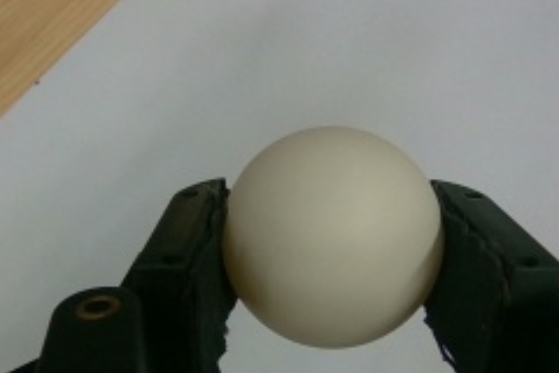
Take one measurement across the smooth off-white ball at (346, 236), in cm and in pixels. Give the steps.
True size ≈ 3.9 cm
Opposite edges: (224, 236), (441, 236)
Size in the image = 441 - 224 = 217 px
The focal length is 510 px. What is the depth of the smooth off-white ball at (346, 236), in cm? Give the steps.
Distance = focal length * true size / size in the image = 510 * 3.9 / 217 = 9.2 cm
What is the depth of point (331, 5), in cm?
30.1
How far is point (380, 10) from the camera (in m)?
0.300
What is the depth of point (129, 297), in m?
0.074
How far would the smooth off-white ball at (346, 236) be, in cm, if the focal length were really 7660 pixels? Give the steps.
Distance = focal length * true size / size in the image = 7660 * 3.9 / 217 = 137.7 cm
